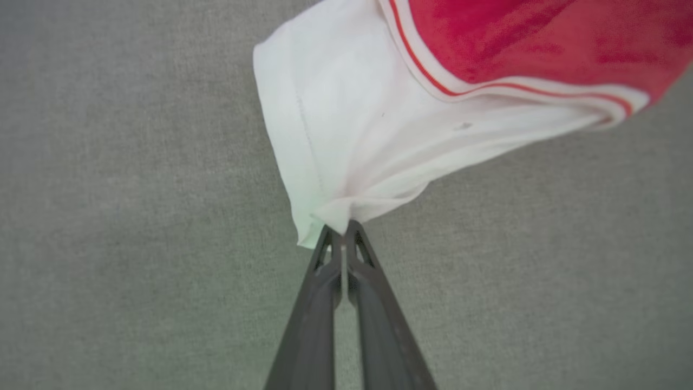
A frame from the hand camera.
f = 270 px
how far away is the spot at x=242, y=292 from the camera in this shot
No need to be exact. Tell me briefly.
The camera is 14 centimetres from the spot at x=242, y=292.
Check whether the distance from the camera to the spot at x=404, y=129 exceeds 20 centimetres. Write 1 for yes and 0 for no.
0
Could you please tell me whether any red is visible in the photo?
Yes, there is red.
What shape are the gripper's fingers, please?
They are long and narrow, tapering towards their tips.
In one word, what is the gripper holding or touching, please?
Fabric
